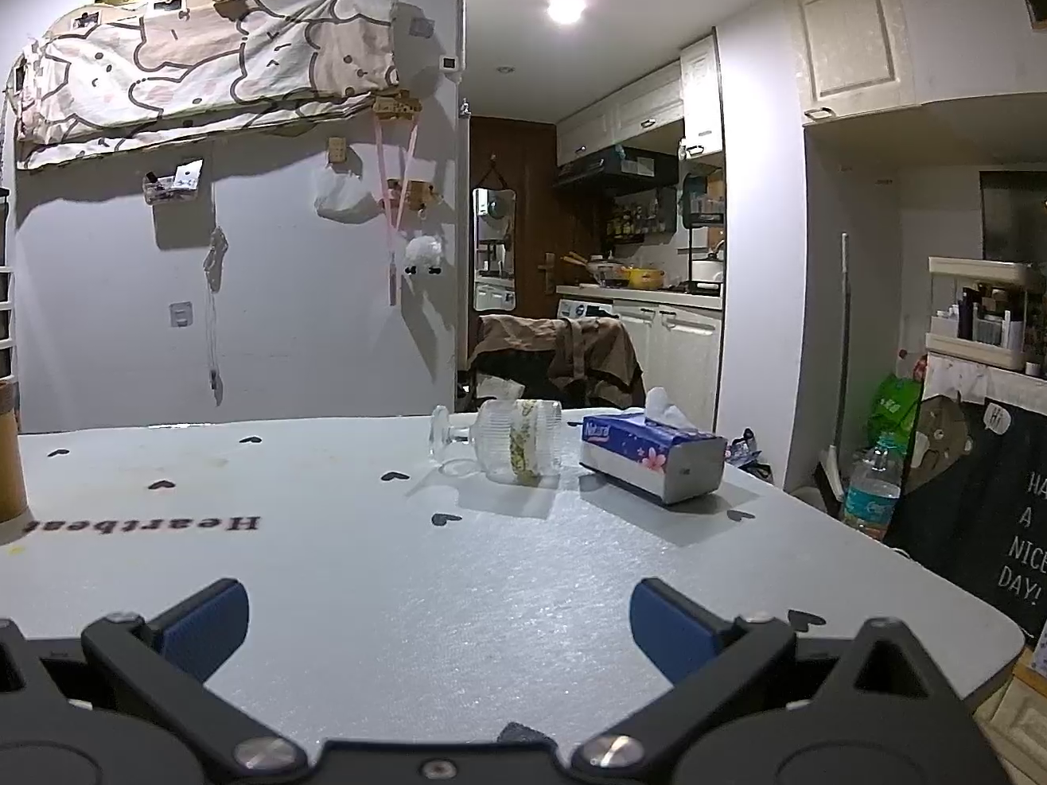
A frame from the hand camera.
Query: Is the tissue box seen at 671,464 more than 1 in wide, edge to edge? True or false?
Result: true
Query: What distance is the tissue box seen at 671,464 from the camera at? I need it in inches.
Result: 19.0
